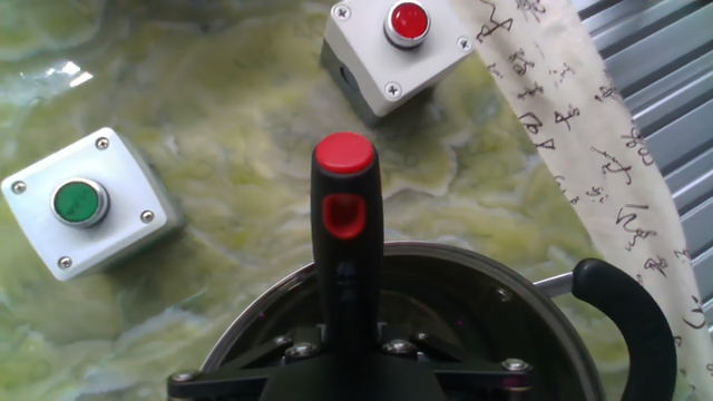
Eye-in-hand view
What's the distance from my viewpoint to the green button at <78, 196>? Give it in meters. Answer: 0.290 meters
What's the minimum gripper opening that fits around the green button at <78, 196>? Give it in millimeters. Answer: 24 millimeters
